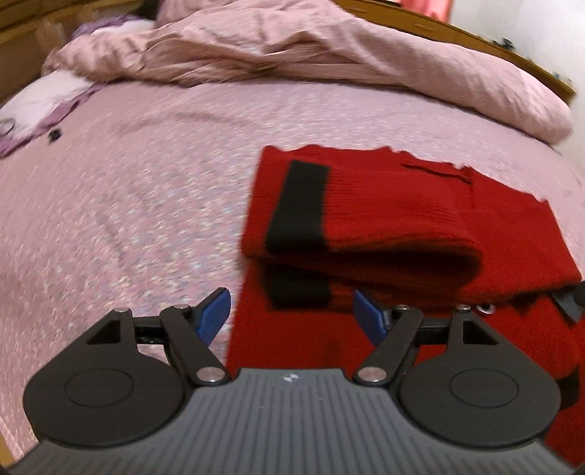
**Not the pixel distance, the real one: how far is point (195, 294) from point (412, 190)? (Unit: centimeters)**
19.4 centimeters

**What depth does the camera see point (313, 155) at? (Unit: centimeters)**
31.9 centimeters

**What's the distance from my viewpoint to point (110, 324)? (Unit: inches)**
3.1 inches

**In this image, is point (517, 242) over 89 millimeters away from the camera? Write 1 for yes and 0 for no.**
1

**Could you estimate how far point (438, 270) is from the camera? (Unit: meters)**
0.182 meters

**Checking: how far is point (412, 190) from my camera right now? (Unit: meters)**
0.210 meters

